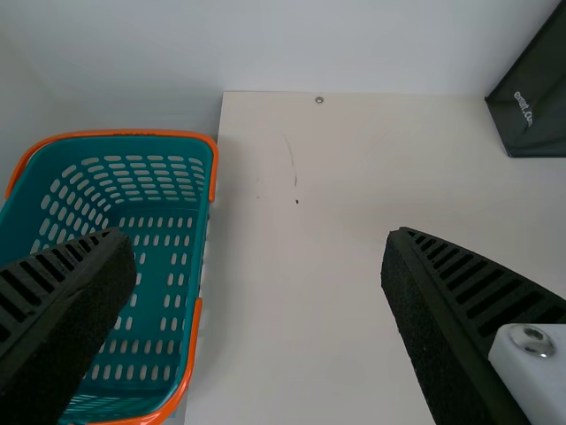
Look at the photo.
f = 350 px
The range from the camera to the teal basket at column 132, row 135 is 51.3 centimeters.
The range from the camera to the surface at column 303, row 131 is 57.0 centimeters.
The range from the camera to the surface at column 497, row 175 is 53.5 centimeters.
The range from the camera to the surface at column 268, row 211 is 49.9 centimeters.
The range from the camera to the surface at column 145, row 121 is 68.0 centimeters.
